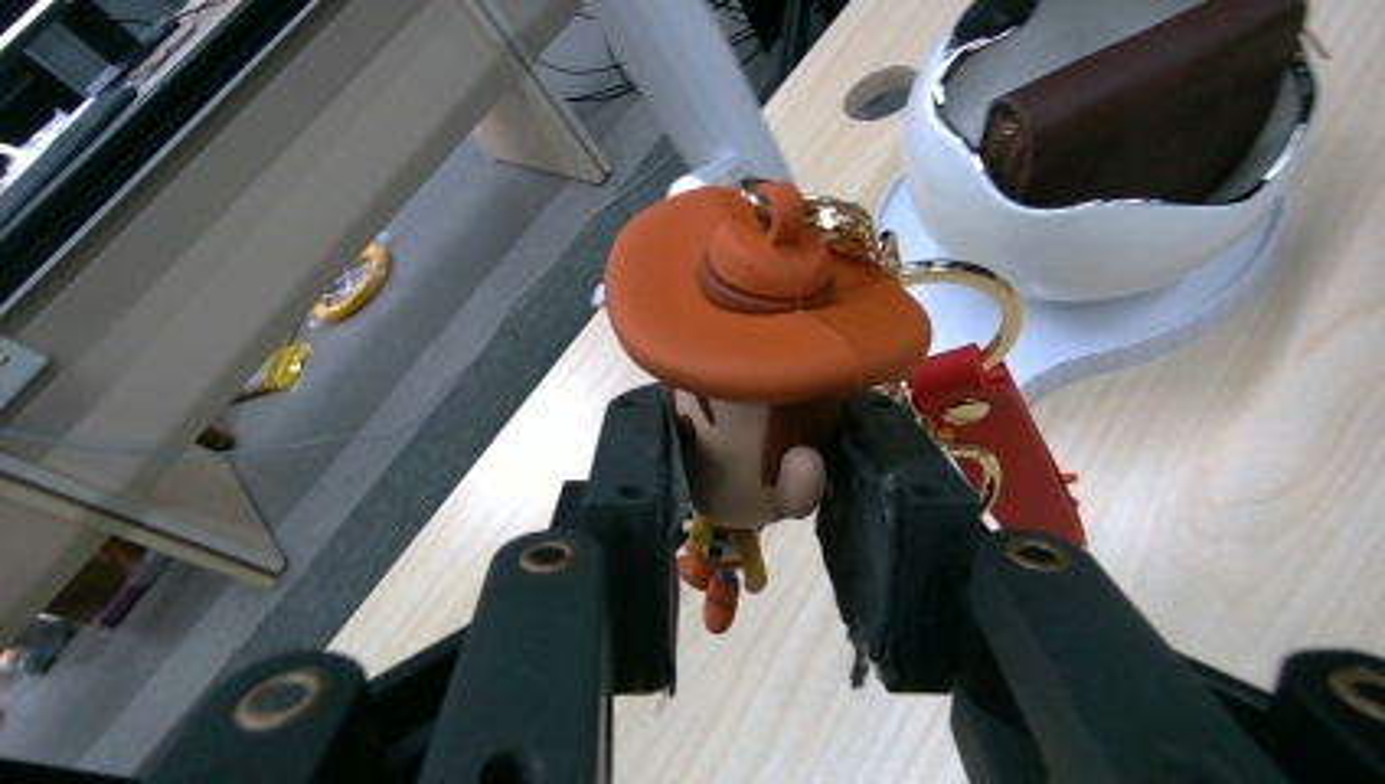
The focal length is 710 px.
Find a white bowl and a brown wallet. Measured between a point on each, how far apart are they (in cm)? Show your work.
White bowl: pixel (1089, 253), depth ≈ 24.1 cm
Brown wallet: pixel (1131, 125), depth ≈ 23.0 cm
Offset in the image plane ≈ 4.0 cm
Depth offset = 24.1 − 23.0 = 1.1 cm
Straight-line distance = √(offset in the image plane² + depth offset²) = √(4.0² + 1.1²) = 4.1 cm
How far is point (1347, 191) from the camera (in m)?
0.28
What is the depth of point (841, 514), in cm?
9.3
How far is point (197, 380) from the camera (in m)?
1.38
